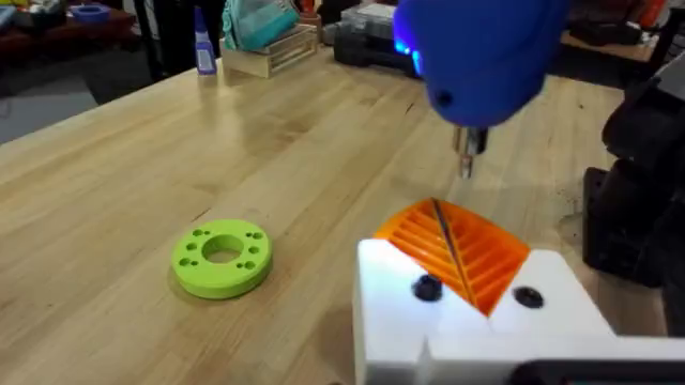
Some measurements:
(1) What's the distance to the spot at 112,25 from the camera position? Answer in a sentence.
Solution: Along the camera's viewing axis, the spot at 112,25 is 134.0 centimetres out.
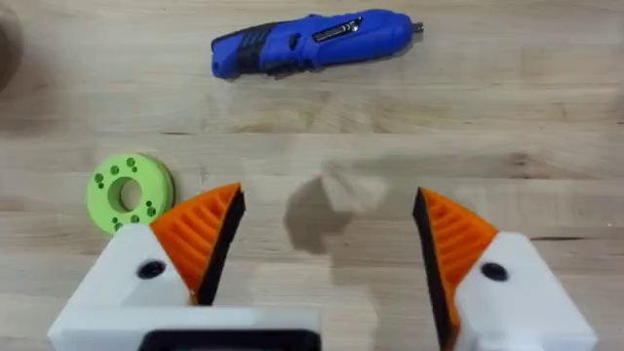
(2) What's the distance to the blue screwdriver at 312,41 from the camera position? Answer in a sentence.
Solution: Along the camera's viewing axis, the blue screwdriver at 312,41 is 34.7 centimetres out.
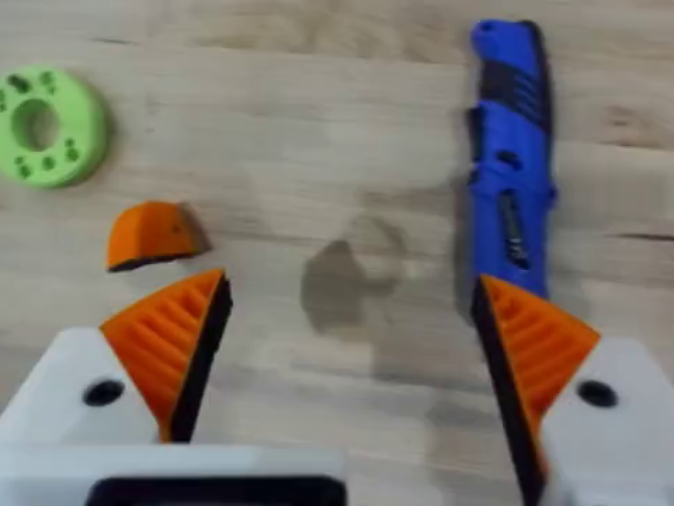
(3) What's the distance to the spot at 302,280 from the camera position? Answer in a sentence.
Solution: Along the camera's viewing axis, the spot at 302,280 is 37.6 centimetres out.
